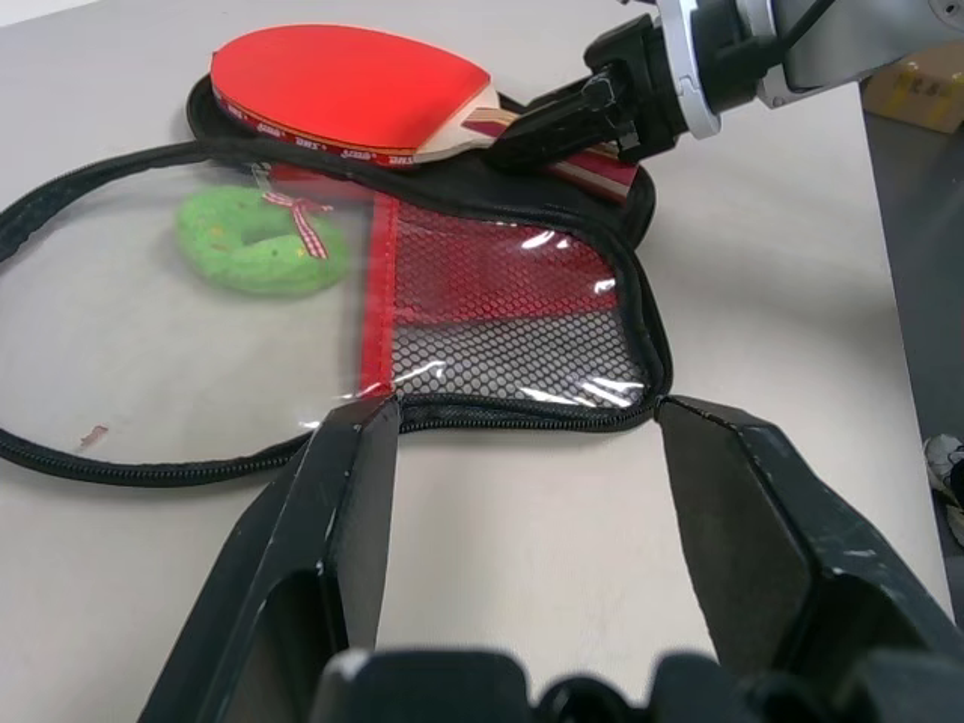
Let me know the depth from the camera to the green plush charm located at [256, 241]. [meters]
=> 0.248m
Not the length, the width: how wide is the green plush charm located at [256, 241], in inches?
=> 2.7in
